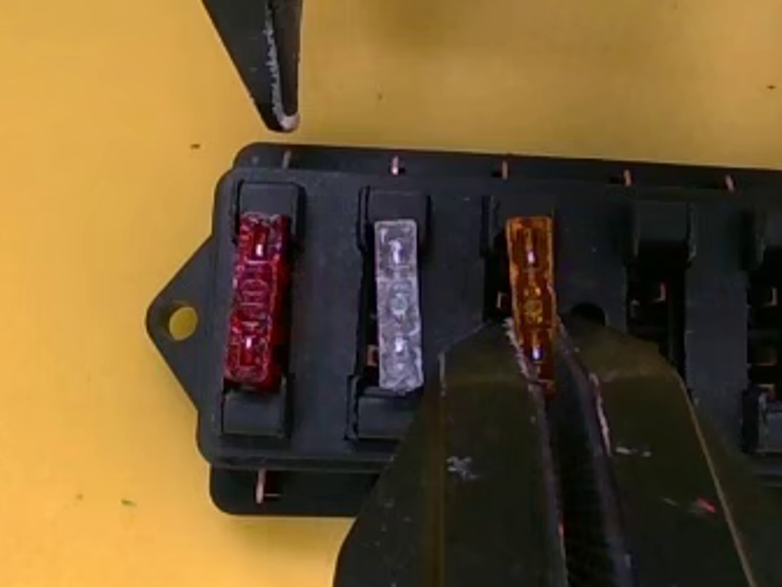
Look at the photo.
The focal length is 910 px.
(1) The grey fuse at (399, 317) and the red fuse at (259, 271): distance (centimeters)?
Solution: Looks like 1.6 centimeters.
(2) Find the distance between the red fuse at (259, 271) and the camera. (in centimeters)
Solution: It's about 10.1 centimeters away.
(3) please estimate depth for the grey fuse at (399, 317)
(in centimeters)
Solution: Maybe 10.1 centimeters.
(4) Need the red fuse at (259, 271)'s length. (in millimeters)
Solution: 19 millimeters, roughly.
